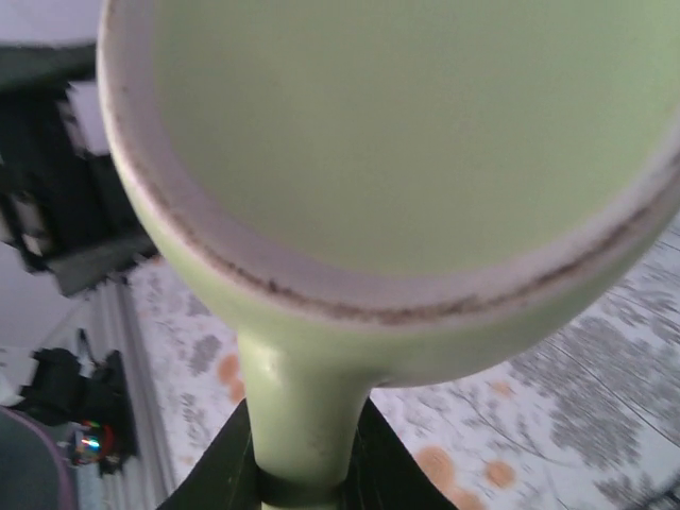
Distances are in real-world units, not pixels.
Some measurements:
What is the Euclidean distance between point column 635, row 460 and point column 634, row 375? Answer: About 60 mm.
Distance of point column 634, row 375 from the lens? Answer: About 357 mm.
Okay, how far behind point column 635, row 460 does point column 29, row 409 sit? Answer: About 204 mm.
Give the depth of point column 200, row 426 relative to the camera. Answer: About 556 mm.
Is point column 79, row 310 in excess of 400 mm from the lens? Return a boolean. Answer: True
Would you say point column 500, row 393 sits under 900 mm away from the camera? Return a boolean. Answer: True
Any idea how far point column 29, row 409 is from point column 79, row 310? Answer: About 368 mm.
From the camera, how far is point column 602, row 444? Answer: About 346 mm.
